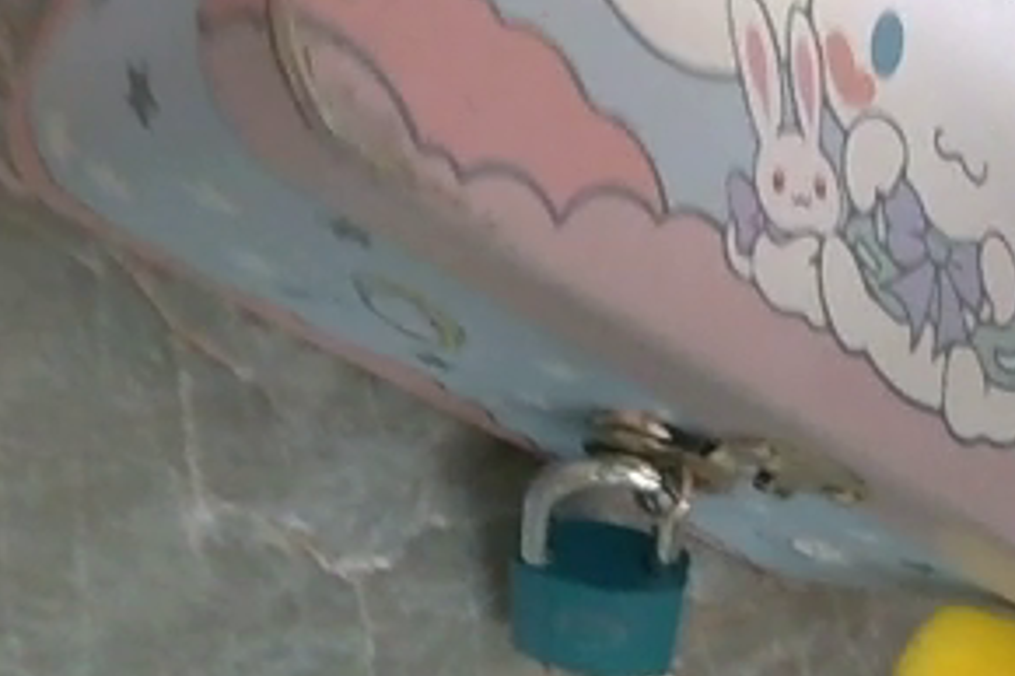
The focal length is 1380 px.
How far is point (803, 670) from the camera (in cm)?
25.3
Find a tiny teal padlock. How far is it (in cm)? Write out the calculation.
Pixel: (596, 590)
Opposite edges: (512, 569), (687, 569)
Span in the image = 687 - 512 = 175 px
True span: about 2.5 cm
Depth = focal length * true span / span in the image = 1380 * 2.5 / 175 = 19.7 cm
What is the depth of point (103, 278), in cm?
18.0
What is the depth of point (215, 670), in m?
0.185
